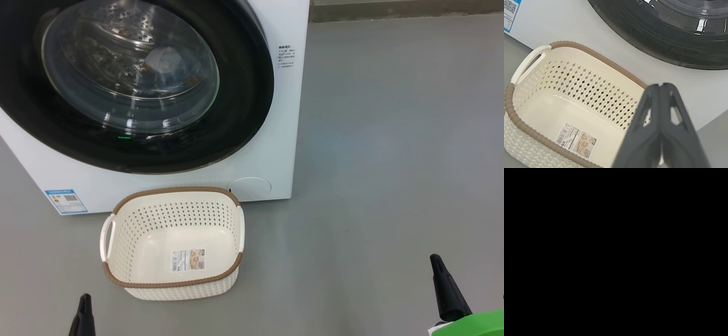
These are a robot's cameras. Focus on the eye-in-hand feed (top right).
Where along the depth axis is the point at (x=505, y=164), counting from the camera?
50.2 centimetres
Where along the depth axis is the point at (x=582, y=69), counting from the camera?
58.4 centimetres
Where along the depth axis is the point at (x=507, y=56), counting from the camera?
62.6 centimetres
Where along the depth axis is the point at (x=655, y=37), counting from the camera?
47.3 centimetres
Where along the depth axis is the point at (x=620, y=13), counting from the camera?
46.6 centimetres
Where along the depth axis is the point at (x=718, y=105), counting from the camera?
59.5 centimetres
